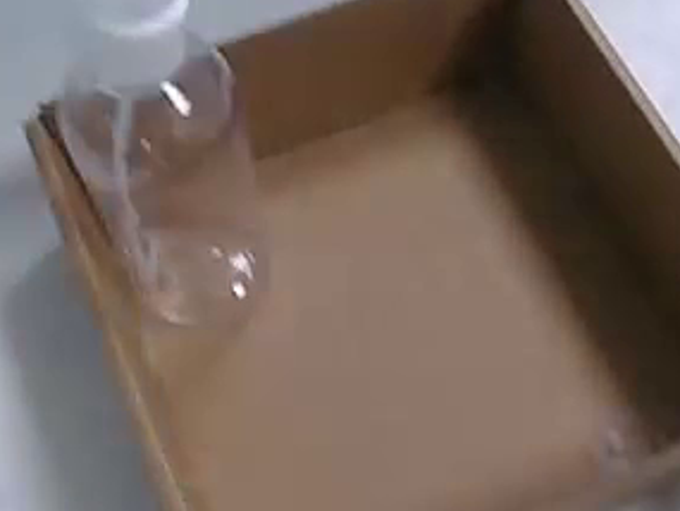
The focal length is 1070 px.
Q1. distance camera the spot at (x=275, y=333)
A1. 0.316 m.

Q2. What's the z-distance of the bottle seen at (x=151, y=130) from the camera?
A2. 0.253 m.

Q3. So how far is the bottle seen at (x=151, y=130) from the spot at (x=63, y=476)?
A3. 0.104 m.

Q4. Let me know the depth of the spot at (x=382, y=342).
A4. 0.310 m.

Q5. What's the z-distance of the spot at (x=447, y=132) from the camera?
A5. 0.341 m.

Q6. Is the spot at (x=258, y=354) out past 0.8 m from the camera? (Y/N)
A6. N.

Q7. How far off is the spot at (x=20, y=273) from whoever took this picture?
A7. 0.330 m.

